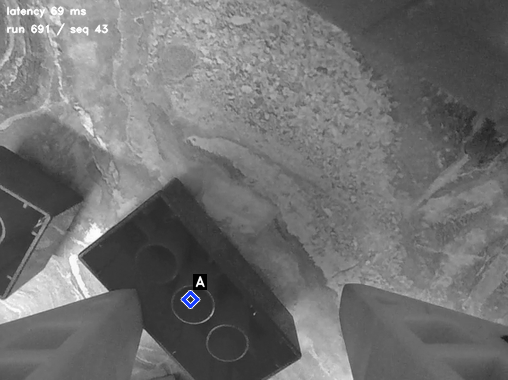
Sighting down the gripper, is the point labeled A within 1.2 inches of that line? yes
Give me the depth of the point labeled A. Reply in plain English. Around 3.9 inches.
